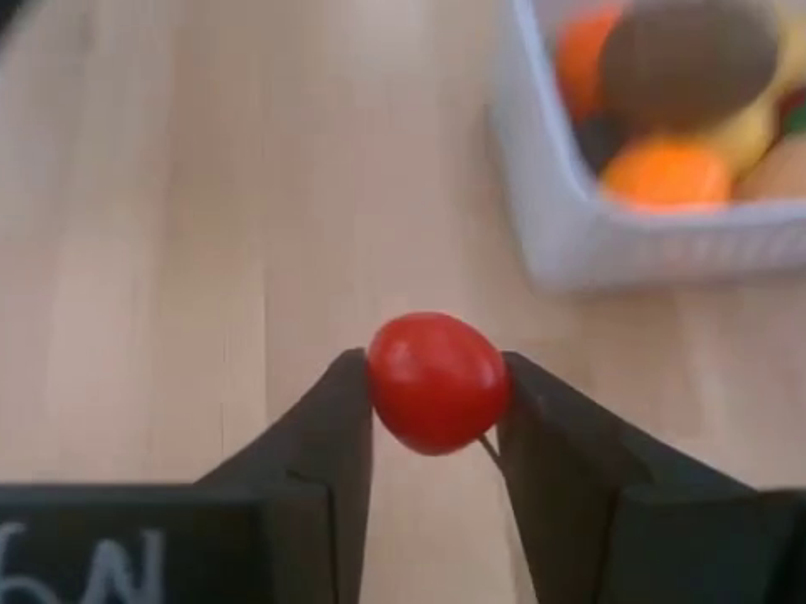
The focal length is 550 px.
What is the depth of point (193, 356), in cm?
23.7
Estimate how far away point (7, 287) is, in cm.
24.8
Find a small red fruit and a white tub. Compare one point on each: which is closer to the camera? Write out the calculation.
Small red fruit: pixel (435, 381), depth ≈ 9.3 cm
White tub: pixel (650, 235), depth ≈ 18.6 cm
Comparison: 9.3 < 18.6
Closer to the camera: small red fruit
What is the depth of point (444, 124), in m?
0.282
